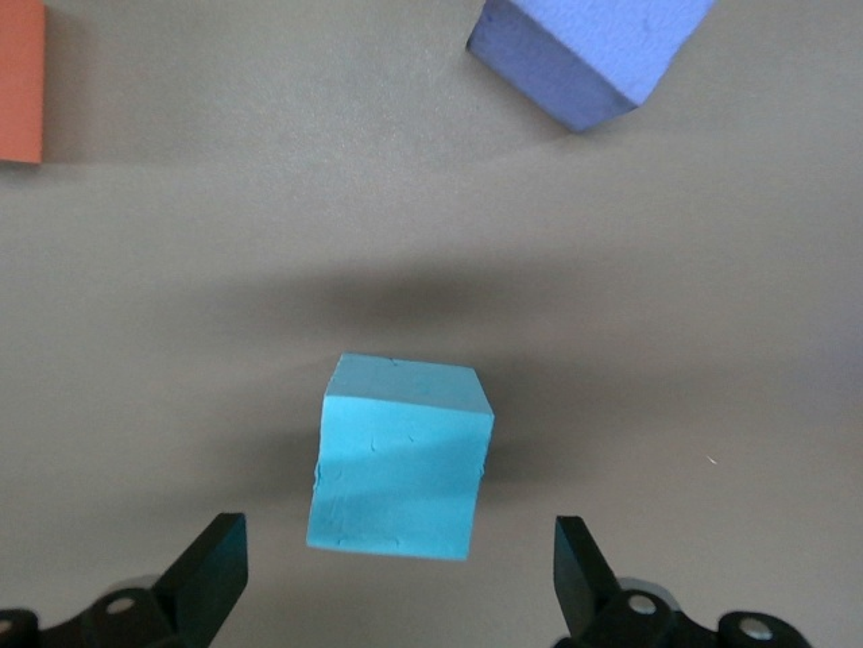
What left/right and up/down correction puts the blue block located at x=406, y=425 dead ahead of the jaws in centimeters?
0.0 centimeters right and 2.7 centimeters up

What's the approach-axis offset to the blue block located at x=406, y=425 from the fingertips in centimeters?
~2.2 centimeters

